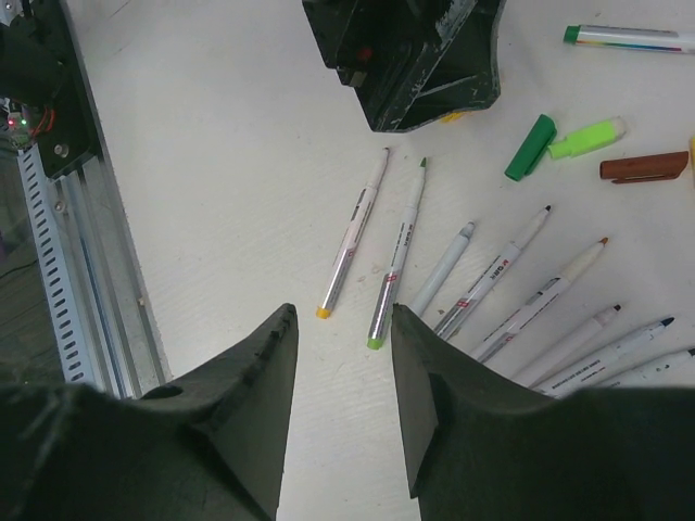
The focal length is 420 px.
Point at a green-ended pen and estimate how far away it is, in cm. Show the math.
Pixel: (396, 255)
Edge pixels: (373, 348), (423, 157)
Size in the image = √((423 − 373)² + (348 − 157)²) = 197 px
Real size ≈ 13.5 cm
Distance = focal length × real size / size in the image = 420 × 13.5 / 197 = 28.8 cm
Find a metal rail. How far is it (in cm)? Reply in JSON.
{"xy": [65, 217], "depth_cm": 42.0}
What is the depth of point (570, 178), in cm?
26.0
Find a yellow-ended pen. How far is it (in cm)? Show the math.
Pixel: (353, 232)
Edge pixels: (322, 319), (385, 148)
Size in the image = √((385 − 322)² + (319 − 148)²) = 182 px
Real size ≈ 13.0 cm
Distance = focal length × real size / size in the image = 420 × 13.0 / 182 = 30.0 cm
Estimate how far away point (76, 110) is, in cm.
41.2
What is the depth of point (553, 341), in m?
0.257
